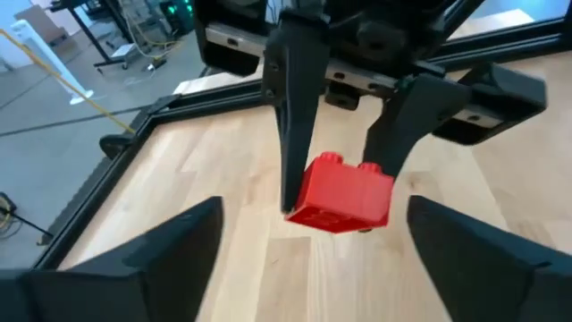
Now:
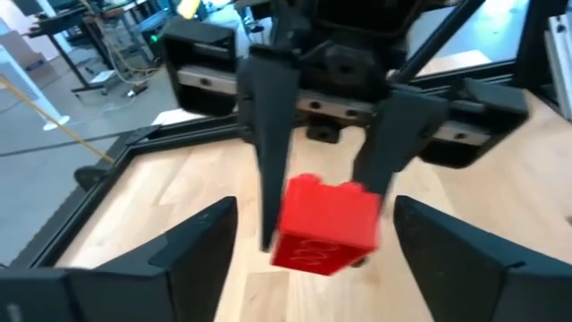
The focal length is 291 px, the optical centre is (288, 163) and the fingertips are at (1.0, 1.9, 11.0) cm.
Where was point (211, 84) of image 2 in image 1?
[238, 44]
